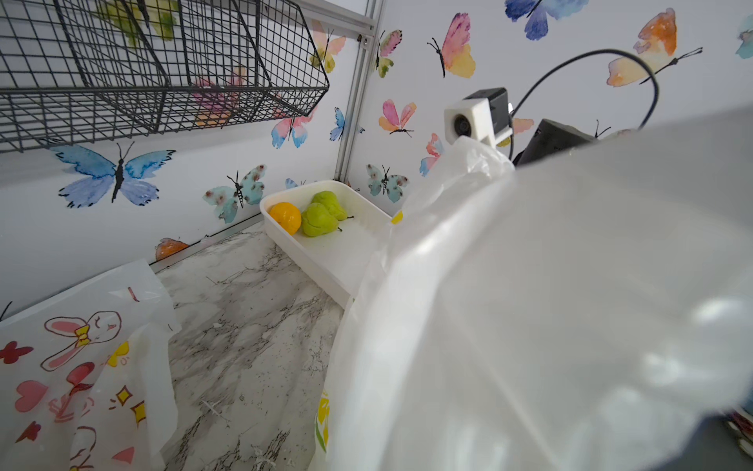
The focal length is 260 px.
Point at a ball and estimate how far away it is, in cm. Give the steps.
Position in the image: (286, 217)
Edges: (275, 204), (299, 227)
Size in the image = sqrt((299 - 275)**2 + (227 - 204)**2) = 33 px
Actual size ~ 6.5 cm
Distance = focal length * actual size / size in the image = 260 * 6.5 / 33 = 51.2 cm
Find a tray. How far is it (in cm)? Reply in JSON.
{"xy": [338, 250], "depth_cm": 61.0}
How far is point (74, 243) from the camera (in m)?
0.36
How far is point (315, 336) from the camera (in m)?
0.44
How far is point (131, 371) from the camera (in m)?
0.28
